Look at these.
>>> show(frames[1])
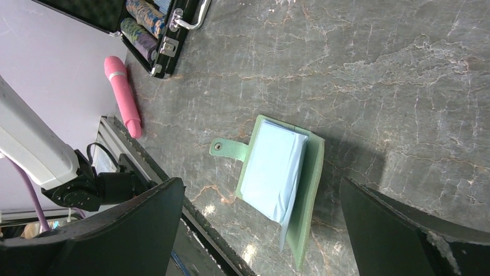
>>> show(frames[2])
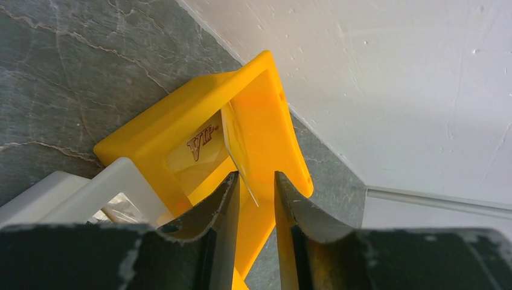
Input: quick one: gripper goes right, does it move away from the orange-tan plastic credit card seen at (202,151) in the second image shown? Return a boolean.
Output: True
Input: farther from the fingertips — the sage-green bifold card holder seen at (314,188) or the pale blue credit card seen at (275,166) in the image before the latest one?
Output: pale blue credit card
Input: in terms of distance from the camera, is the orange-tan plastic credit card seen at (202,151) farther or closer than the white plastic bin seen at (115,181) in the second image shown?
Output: farther
